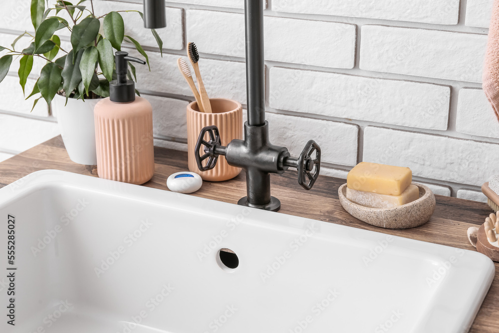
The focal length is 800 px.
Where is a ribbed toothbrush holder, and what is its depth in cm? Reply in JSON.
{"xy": [226, 128], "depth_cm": 106.6}
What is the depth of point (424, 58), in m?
1.021
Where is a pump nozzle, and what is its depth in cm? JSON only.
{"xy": [121, 81], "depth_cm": 104.6}
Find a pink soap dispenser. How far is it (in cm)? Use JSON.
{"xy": [124, 130], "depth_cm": 104.7}
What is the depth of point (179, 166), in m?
1.147
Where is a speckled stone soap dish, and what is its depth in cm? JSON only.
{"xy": [395, 213], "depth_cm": 95.8}
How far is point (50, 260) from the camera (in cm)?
105.3
